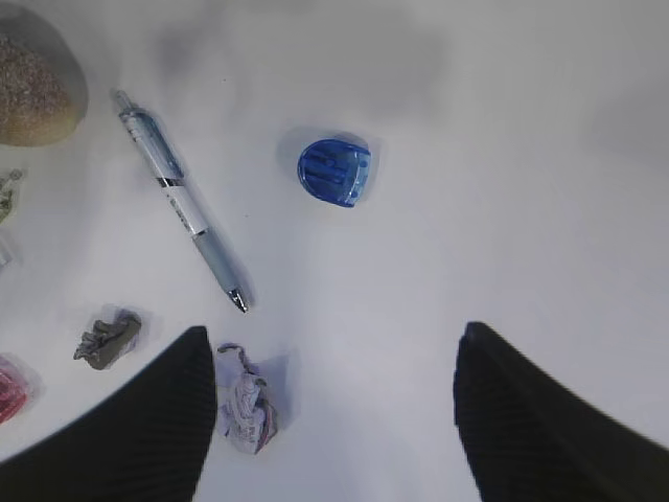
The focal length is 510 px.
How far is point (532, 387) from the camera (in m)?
0.088
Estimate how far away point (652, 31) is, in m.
0.296
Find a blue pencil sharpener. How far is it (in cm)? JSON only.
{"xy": [332, 166], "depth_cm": 29.7}
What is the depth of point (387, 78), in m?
0.304
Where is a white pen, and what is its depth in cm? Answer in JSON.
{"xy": [138, 120], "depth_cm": 30.3}
